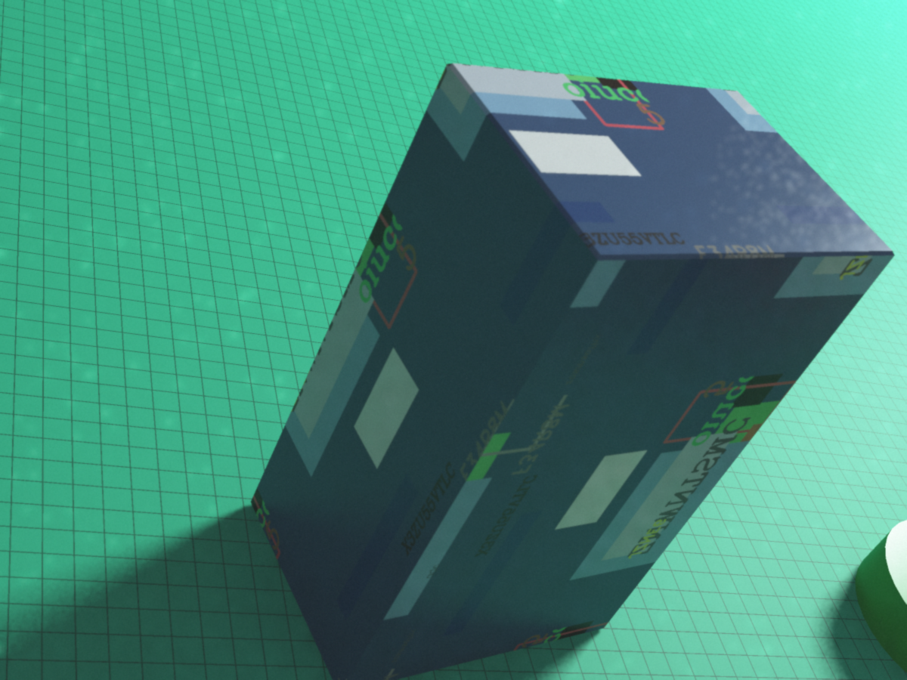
Between the surface at x=463, y=119 and the box seen at x=547, y=361, how far is it, in centimetres? A rough figure will do. Write numbers in words. -> six centimetres
Between the surface at x=370, y=514 and the surface at x=446, y=143, how far is it, in centimetres? A rough figure will do. Write numbers in words. -> ten centimetres
Between the surface at x=610, y=517 and the surface at x=742, y=339, how far is it, in centimetres? A rough figure will do. Write numbers in words. -> seven centimetres
Between the surface at x=309, y=437 and the surface at x=382, y=634, how far is it, in centimetres? A rough figure will do. Write numbers in words. -> six centimetres
